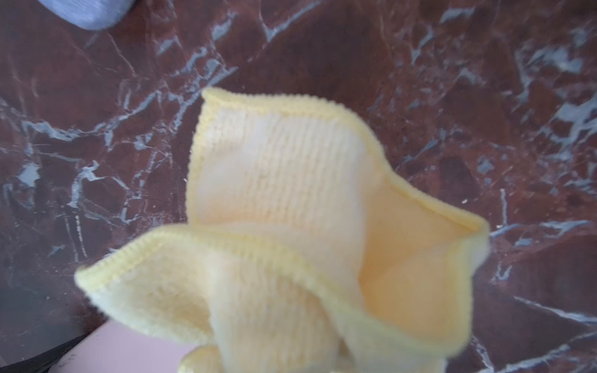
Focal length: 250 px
What's the length of the vector from the spot at pixel (120, 256) to the spot at pixel (543, 158) in inches? Number only.
7.7

Range to the spot at pixel (534, 56) in inches? Number only.
5.3

When you look at this picture and think about how far things are from the camera, which would you say is nearer, the spot at pixel (162, 63) or the spot at pixel (120, 256)?
spot at pixel (120, 256)

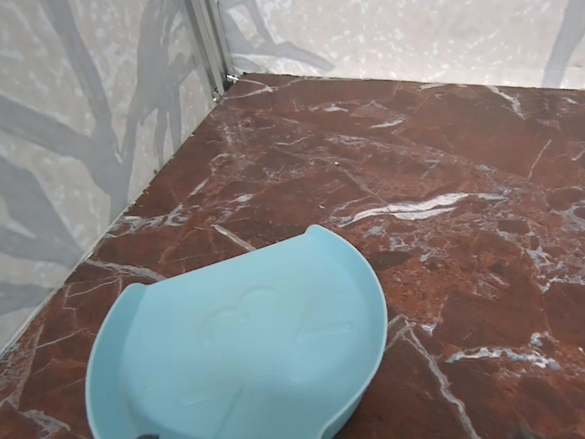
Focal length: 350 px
What's the length of the vector from the spot at pixel (162, 94) to the blue scoop @ (239, 344) in inches? Number only.
12.2

Range to the blue scoop @ (239, 344) in inches? Number only.
7.5

When you look at this picture and think about how far things are from the camera, which would you say is nearer, the spot at pixel (565, 414) or the spot at pixel (76, 396)?
spot at pixel (565, 414)

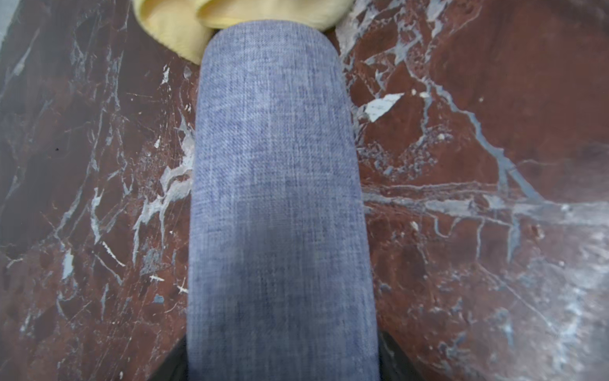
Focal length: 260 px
What's the length of the vector from the spot at pixel (150, 308) to the spot at pixel (417, 336) in inches? Number only.
5.8

Range to the spot at pixel (478, 292) in inches? Number only.
3.8

When you look at this picture and think about how far things are from the camera, which would you say is nearer, the spot at pixel (433, 109) or the blue-grey woven eyeglass case @ (279, 207)?
blue-grey woven eyeglass case @ (279, 207)

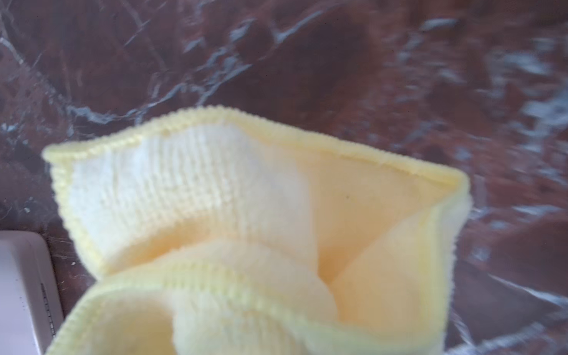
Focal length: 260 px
What's the length of the vector from the spot at pixel (125, 195) to the spot at pixel (53, 28) in inches? Number only.
9.2

Range to the spot at pixel (33, 193) in inches? Number only.
8.9

When you look at this picture and think about how far things are from the camera, which would you say is nearer, the spot at pixel (426, 27) or the spot at pixel (65, 272)?
spot at pixel (426, 27)

